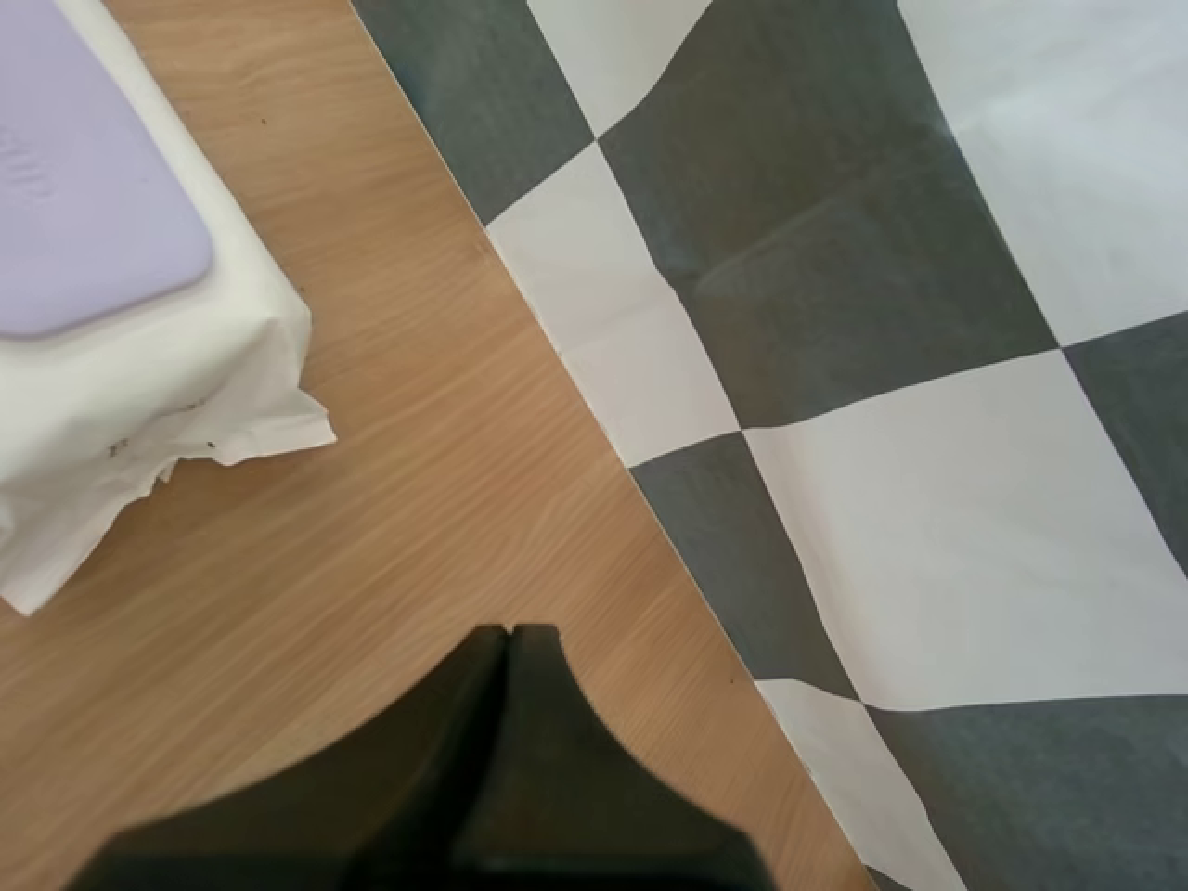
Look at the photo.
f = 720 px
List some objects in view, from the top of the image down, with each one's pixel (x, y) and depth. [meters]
- checkered paper sheet: [878, 309]; 0.259 m
- white wet wipes pack: [164, 362]; 0.207 m

